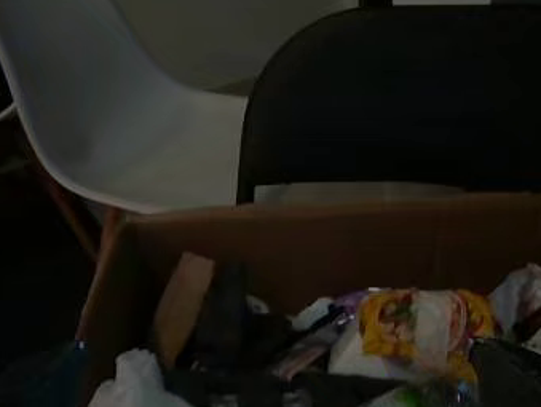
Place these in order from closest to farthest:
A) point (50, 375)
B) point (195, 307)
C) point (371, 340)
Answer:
point (50, 375) → point (371, 340) → point (195, 307)

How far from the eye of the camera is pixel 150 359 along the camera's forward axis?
18.06 inches

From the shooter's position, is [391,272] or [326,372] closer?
[326,372]

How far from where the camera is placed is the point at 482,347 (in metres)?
0.109

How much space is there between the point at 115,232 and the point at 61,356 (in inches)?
20.55

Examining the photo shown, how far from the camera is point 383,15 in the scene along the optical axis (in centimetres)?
66.4

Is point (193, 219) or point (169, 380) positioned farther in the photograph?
point (193, 219)

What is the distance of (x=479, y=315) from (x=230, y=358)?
179 mm

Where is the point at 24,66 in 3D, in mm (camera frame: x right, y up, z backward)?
(-381, 212, -1008)

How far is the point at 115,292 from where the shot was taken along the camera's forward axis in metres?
0.563

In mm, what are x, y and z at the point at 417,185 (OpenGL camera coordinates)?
(146, 16, -665)

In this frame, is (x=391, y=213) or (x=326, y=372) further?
(x=391, y=213)

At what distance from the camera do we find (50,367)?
0.090 metres

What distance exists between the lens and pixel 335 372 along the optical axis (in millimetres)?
472

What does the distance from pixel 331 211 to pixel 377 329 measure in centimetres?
18.0

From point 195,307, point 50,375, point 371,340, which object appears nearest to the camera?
point 50,375

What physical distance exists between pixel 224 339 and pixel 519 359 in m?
0.399

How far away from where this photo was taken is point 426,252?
63.4 cm

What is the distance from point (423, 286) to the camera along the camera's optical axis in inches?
25.61

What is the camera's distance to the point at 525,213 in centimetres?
61.0

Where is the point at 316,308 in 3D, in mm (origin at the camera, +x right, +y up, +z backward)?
(40, -93, -570)

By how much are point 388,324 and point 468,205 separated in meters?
0.200

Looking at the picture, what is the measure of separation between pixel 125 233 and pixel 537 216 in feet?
1.246
